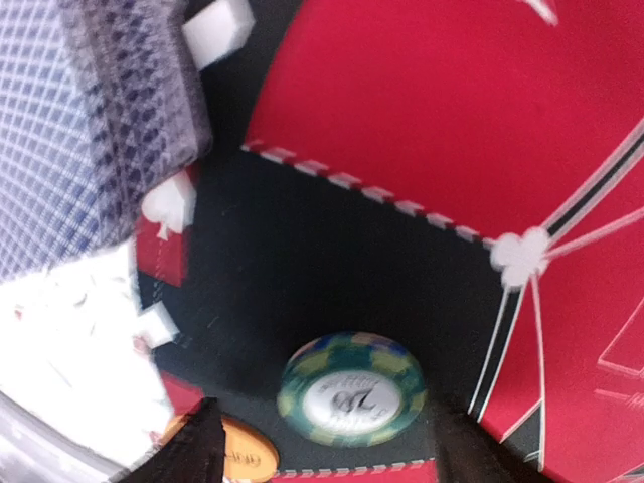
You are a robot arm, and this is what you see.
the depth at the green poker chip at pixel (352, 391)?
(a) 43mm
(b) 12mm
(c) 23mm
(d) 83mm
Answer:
(d)
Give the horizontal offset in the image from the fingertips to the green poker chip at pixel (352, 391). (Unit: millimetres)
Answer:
right: 6mm
